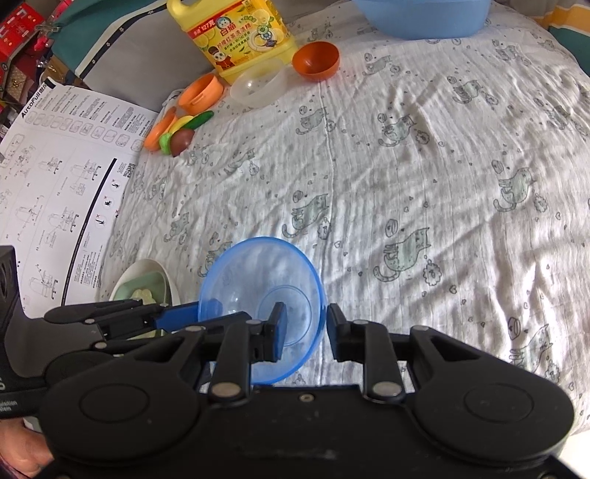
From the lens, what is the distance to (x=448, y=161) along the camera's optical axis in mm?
209

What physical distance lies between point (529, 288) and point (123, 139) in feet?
2.662

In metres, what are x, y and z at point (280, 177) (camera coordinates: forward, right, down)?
(0.287, -0.027, -0.071)

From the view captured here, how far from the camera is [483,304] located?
0.158m

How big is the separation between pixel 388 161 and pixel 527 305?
17.2 centimetres

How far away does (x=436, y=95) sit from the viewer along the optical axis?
24.2 cm

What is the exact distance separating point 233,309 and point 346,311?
0.083m

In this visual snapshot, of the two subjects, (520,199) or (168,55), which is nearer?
(520,199)

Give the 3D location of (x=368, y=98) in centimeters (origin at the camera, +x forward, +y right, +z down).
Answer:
(28.2, 7.3, -16.9)

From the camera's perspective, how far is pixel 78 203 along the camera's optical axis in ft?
1.479

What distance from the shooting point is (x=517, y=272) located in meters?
0.153

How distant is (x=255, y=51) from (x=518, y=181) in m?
0.413

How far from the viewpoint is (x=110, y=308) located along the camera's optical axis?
0.162 m

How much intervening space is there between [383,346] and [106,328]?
6.87 inches

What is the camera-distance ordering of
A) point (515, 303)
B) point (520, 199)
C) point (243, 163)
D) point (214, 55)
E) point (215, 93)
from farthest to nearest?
point (215, 93) > point (214, 55) > point (243, 163) > point (520, 199) > point (515, 303)

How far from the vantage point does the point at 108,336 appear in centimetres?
14.5

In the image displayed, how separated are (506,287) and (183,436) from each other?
19.9 cm

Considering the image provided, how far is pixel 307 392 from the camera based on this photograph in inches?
2.23

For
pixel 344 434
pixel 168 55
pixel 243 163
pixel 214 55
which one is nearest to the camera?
pixel 344 434

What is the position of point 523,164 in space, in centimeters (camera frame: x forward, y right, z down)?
(17.5, 18.9, -6.9)

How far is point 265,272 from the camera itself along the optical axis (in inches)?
7.04

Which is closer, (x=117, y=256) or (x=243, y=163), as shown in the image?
(x=243, y=163)

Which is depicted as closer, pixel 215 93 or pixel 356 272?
pixel 356 272
